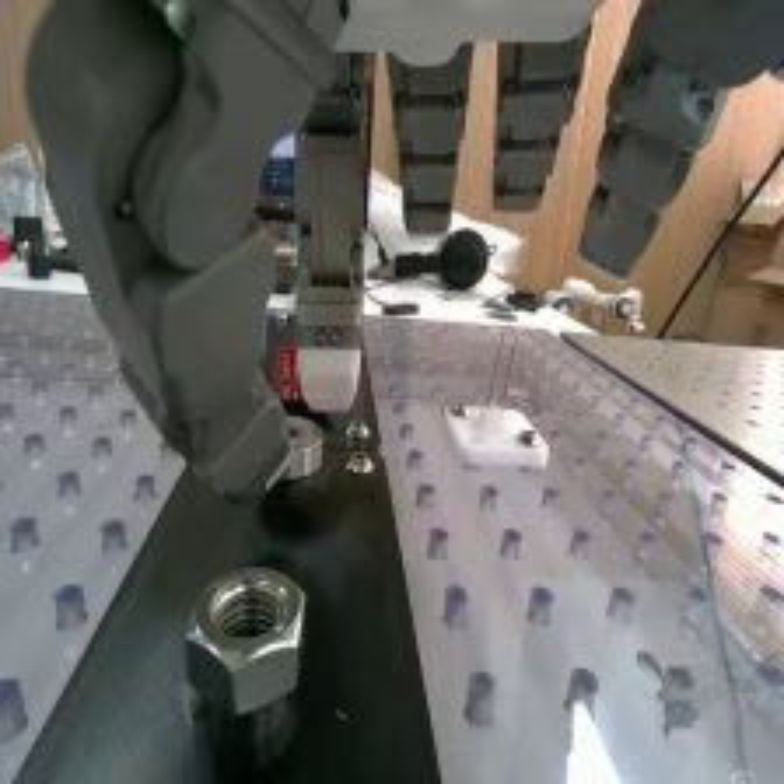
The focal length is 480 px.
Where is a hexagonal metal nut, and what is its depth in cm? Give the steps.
Position in the image: (243, 642)
Edge pixels: (186, 634), (298, 645)
Size in pixels = √((298 - 186)² + (645 - 634)²) = 113 px
Physical size ≈ 1.8 cm
Distance = focal length × physical size / size in pixels = 480 × 1.8 / 113 = 7.6 cm
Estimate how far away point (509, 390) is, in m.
0.282
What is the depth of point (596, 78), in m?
2.456
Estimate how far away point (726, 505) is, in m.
0.186
